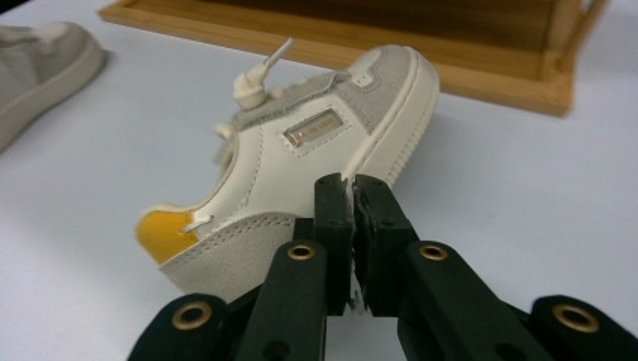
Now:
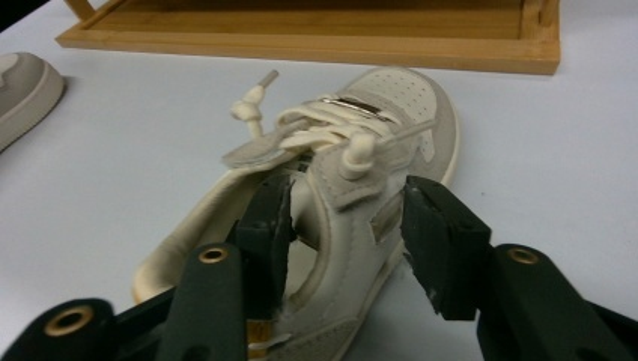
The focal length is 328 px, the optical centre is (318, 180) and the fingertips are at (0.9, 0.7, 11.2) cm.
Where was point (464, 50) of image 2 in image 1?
[487, 83]
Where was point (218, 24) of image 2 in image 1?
[257, 22]
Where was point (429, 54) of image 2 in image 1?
[454, 83]
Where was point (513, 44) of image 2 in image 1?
[532, 85]
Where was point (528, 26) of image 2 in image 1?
[547, 70]
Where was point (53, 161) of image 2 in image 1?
[91, 130]
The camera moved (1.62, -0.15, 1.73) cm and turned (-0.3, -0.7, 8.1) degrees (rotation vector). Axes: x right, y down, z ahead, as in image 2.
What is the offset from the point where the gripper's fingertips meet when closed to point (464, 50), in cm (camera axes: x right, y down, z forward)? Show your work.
Same point in image 1: (487, 83)
Lens distortion: small
Without the rotation = (487, 83) rotated by (0.3, 0.7, -8.1) degrees = (477, 57)
Shift in x = 477 - 464 = 13 px
Pixels from centre = 477 - 318 = 159 px
Depth = (focal length * move right - pixels from centre * move ahead) / shift = (328 * 1.62 - 159 * 1.73) / 13 = (531.36 - 275.07) / 13 = 256.29 / 13 = 19.7 cm
Right of the camera = (x - centre x) * depth / focal length = (464 - 318) * 19.7 / 328 = 8.8 cm
Down from the camera = (y - centre y) * depth / focal length = (50 - 180) * 19.7 / 328 = -7.8 cm
Offset = (right, down, depth) - fingertips = (8.8, -7.8, 19.7) - (0.9, 0.7, 11.2) = (7.9, -8.5, 8.5) cm
Between the fingers? no
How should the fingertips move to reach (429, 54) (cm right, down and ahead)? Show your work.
Same point in image 1: (454, 83)
Lens distortion: small
Without the rotation = (454, 83) rotated by (0.3, 0.7, -8.1) degrees = (444, 62)
Shift in x = 444 - 429 = 15 px
Pixels from centre = 444 - 318 = 126 px
Depth = (focal length * move right - pixels from centre * move ahead) / shift = (328 * 1.62 - 126 * 1.73) / 15 = (531.36 - 217.98) / 15 = 313.38 / 15 = 20.9 cm
Right of the camera = (x - centre x) * depth / focal length = (429 - 318) * 20.9 / 328 = 7.1 cm
Down from the camera = (y - centre y) * depth / focal length = (54 - 180) * 20.9 / 328 = -8.0 cm
Offset = (right, down, depth) - fingertips = (7.1, -8.0, 20.9) - (0.9, 0.7, 11.2) = (6.2, -8.7, 9.7) cm
Between the fingers? no
